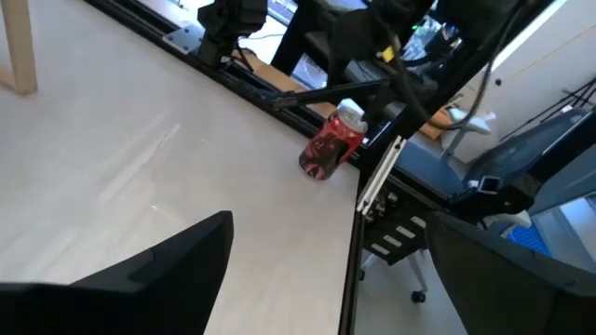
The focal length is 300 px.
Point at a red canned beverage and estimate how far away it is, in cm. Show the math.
Location: (333, 143)
Opposite edges: (309, 174), (358, 112)
Span in pixels = √((358 − 309)² + (174 − 112)²) = 79 px
Actual span ≈ 12.9 cm
Depth = focal length × actual span ÷ span in pixels = 300 × 12.9 ÷ 79 = 49.0 cm
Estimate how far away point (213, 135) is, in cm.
47.1
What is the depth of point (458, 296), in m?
0.087
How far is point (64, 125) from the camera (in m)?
0.359
